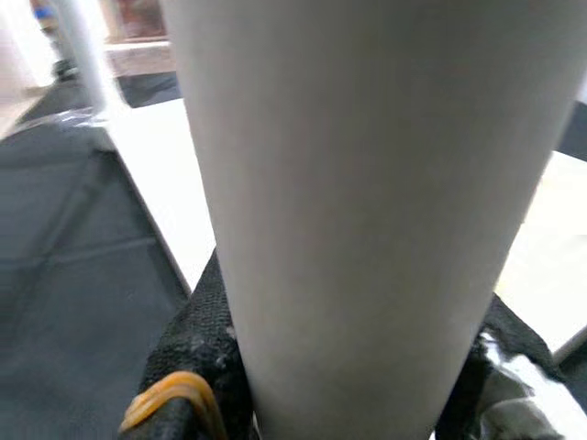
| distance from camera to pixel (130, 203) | 32 cm. |
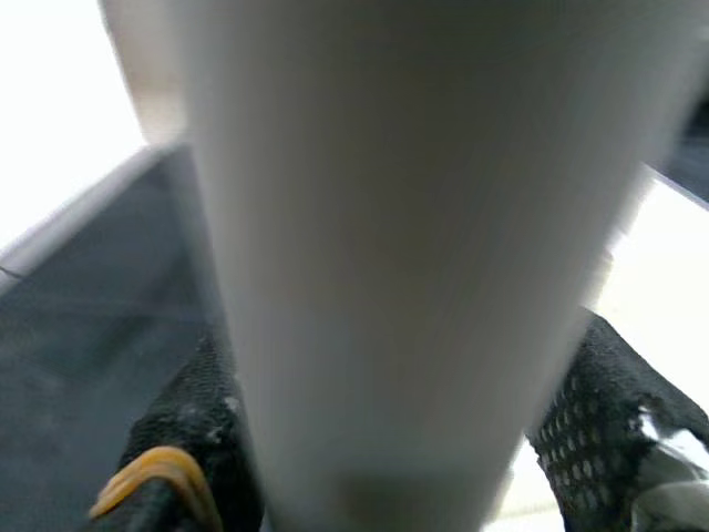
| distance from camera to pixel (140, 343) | 30 cm. |
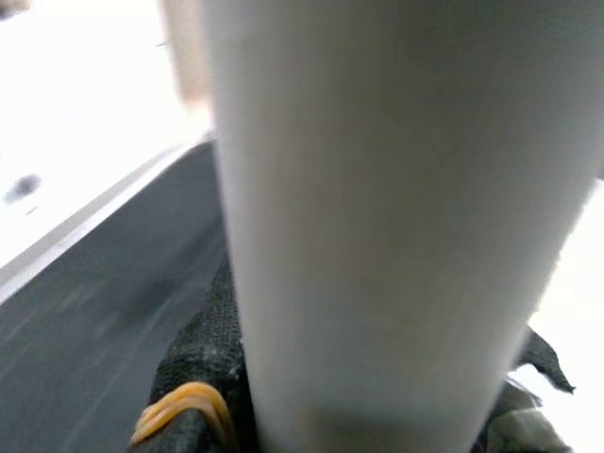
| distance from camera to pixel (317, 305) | 6 cm. |
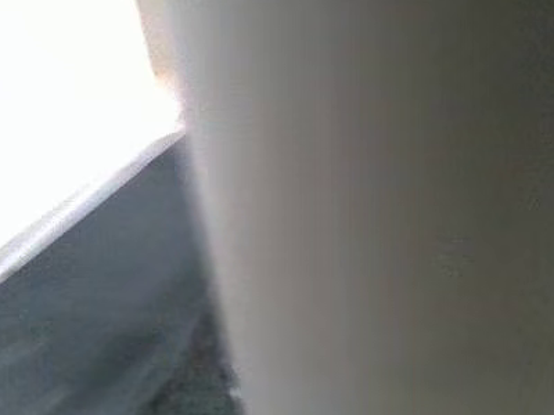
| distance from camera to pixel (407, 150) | 5 cm. |
